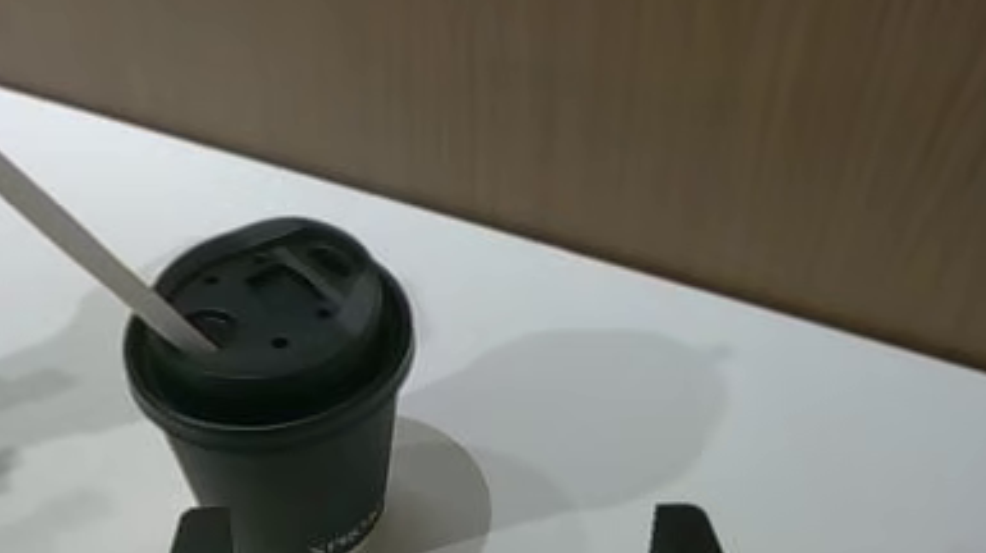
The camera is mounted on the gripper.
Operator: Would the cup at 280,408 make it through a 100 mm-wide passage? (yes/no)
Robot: Yes.
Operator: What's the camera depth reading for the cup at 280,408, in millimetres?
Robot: Roughly 282 mm.
